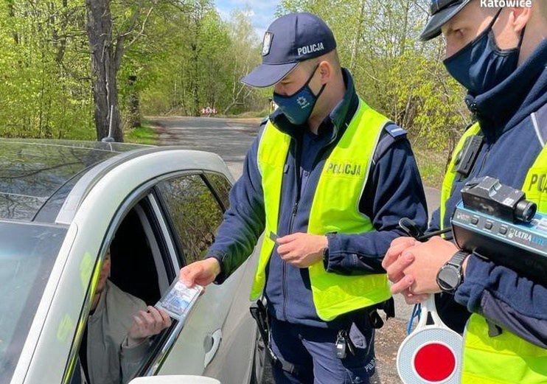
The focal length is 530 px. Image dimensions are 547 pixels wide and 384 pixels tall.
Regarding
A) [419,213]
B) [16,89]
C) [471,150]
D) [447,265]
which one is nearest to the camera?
[447,265]

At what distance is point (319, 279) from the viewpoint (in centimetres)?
204

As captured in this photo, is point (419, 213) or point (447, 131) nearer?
point (419, 213)

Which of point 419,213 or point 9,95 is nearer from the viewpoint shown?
point 419,213

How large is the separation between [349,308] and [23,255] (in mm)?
1150

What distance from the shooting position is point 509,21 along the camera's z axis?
52.5 inches

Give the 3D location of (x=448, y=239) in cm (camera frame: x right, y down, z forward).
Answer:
(51, 14, 155)

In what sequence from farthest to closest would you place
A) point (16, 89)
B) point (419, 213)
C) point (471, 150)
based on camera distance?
point (16, 89) → point (419, 213) → point (471, 150)

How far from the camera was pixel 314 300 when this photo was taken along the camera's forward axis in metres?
2.05

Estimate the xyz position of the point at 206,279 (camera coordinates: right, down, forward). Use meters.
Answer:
(-0.26, 0.34, 2.07)

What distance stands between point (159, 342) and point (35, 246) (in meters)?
0.62

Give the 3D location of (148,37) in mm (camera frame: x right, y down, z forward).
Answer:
(-4428, -5460, 18828)

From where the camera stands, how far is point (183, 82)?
187 feet

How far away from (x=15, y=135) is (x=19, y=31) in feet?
7.13

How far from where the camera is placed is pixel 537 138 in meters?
1.22

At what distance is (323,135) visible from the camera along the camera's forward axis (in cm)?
211

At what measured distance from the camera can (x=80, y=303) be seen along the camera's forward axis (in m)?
1.47

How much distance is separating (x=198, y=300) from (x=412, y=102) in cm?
1174

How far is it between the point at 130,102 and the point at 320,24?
25.9 meters

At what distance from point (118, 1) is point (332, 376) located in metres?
16.0

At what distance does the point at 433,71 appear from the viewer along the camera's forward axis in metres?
10.8

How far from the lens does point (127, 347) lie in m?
1.96

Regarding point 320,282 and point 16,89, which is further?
point 16,89
